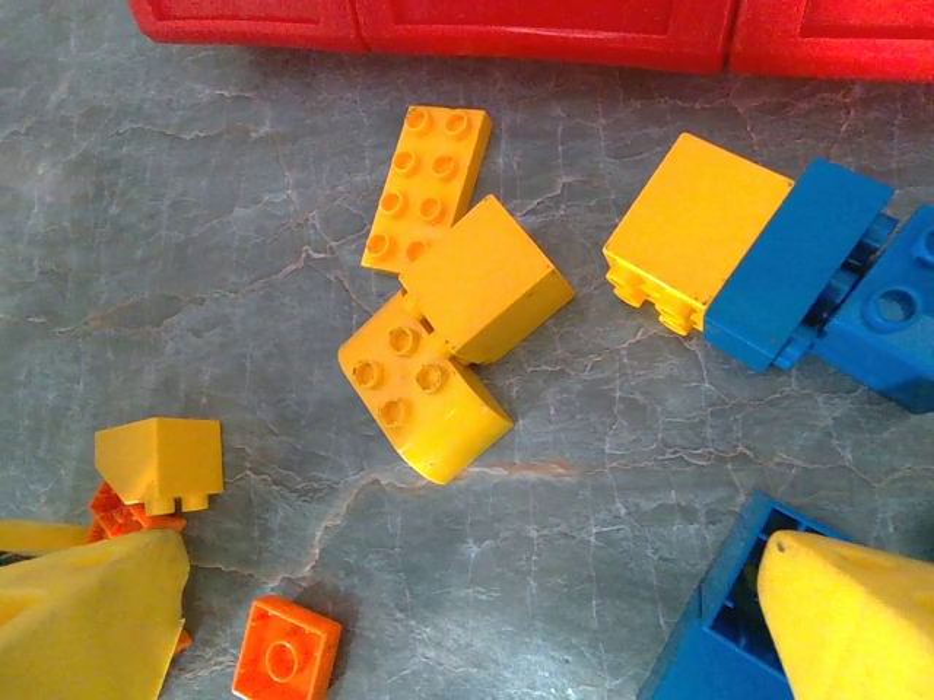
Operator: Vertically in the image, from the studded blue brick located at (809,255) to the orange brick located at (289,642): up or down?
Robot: down
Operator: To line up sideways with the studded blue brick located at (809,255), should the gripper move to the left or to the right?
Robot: right
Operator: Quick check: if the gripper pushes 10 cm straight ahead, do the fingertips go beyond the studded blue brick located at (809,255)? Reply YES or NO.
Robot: YES
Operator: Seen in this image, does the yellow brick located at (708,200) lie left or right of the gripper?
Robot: right
